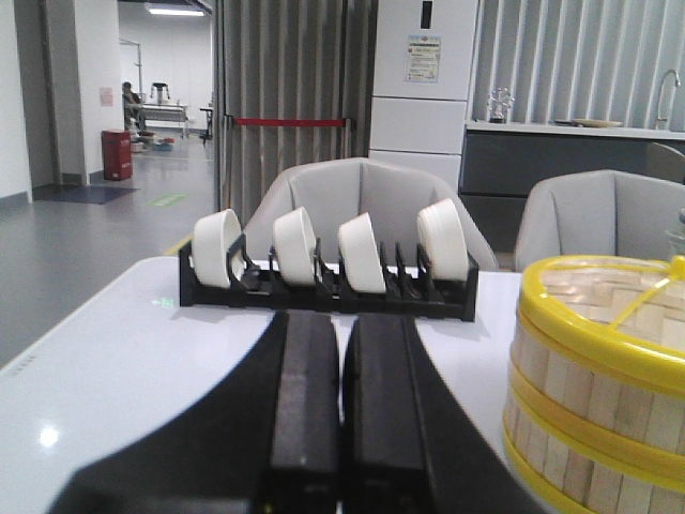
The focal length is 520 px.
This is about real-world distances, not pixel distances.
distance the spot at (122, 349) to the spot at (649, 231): 992 millimeters
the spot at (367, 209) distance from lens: 1072 millimeters
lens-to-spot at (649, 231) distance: 1065 millimeters
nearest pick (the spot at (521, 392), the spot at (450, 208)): The spot at (521, 392)
